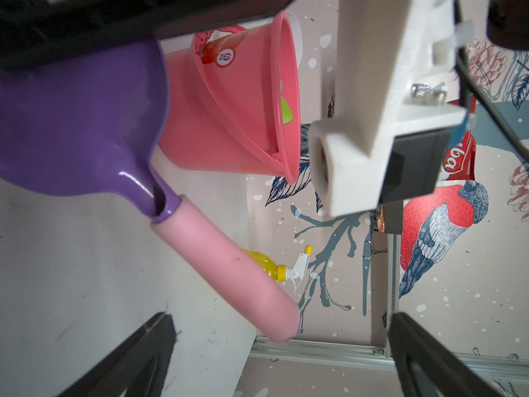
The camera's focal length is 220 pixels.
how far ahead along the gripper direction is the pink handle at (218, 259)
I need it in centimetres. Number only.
1.1

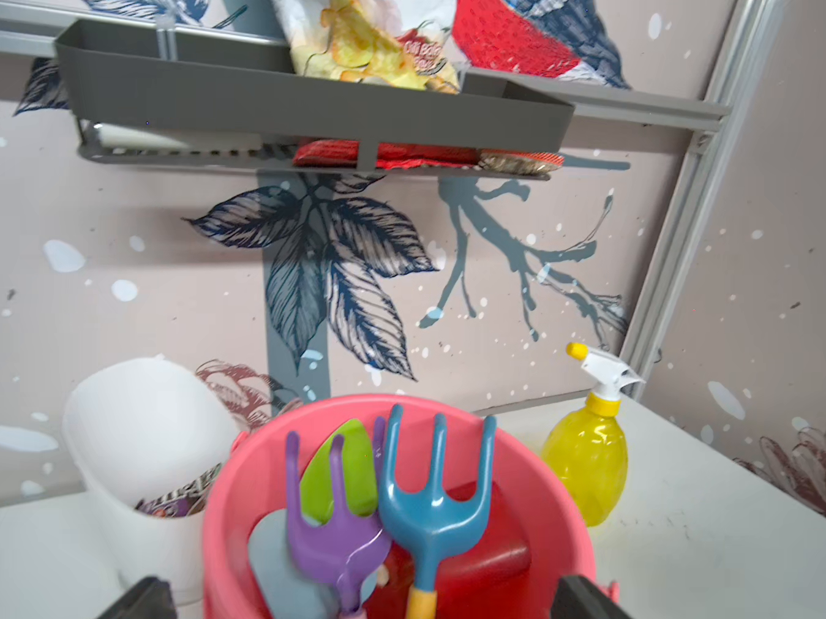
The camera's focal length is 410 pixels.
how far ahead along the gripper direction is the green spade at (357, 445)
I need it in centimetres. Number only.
19.0

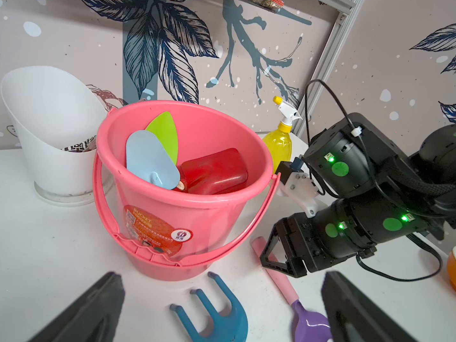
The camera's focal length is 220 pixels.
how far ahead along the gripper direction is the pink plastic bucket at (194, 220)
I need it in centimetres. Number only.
10.2

